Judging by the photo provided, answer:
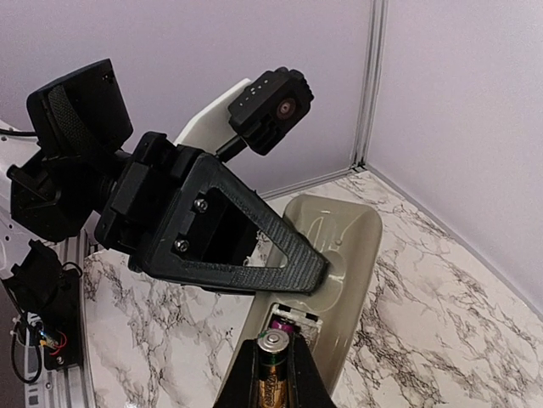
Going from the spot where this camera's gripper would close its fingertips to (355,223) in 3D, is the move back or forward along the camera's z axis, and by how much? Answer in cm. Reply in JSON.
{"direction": "forward", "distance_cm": 3.1}

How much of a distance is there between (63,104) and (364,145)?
0.766 m

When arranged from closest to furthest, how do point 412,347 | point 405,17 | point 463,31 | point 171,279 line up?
point 171,279, point 412,347, point 463,31, point 405,17

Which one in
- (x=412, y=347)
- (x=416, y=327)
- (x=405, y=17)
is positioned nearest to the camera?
(x=412, y=347)

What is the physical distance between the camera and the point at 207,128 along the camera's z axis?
173 millimetres

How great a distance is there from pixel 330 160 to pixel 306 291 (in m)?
0.711

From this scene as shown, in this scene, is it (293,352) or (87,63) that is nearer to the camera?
(293,352)

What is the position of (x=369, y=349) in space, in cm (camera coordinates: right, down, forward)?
(14.8, 20.9, 36.1)

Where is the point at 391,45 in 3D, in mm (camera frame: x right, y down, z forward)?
(308, -380, 597)

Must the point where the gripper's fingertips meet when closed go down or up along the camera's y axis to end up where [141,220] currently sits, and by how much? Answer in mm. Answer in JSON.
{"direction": "up", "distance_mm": 42}

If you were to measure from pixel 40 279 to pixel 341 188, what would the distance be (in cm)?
62.1

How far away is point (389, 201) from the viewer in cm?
62.6

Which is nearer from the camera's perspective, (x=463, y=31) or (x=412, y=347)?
(x=412, y=347)

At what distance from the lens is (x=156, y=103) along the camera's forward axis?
492 mm

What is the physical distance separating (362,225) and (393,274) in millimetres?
403

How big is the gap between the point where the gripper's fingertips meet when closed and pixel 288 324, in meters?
0.026

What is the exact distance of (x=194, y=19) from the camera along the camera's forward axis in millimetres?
438

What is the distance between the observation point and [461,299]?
16.12 inches

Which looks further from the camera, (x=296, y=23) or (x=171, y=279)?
(x=296, y=23)

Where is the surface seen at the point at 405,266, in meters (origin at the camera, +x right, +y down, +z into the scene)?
(0.255, 0.117, 0.478)

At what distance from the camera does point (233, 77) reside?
539mm

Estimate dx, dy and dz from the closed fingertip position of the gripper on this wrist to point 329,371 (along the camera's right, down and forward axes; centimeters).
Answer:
(2.4, 1.9, 1.1)

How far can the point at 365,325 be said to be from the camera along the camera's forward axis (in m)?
0.394

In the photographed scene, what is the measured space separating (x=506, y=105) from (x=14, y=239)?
0.805m

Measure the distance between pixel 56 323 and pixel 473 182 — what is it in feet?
2.659

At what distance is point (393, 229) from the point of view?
1.818ft

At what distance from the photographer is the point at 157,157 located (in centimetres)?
14.1
